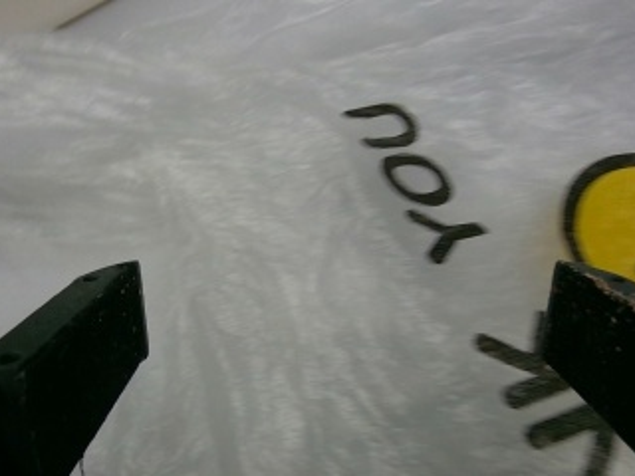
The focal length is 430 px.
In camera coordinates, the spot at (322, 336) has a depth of 143 mm.
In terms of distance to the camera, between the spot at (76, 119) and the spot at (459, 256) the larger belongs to the spot at (76, 119).
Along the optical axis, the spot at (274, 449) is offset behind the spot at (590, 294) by 48 mm.
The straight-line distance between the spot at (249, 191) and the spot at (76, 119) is 90 mm.
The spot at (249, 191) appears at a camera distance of 172 mm.
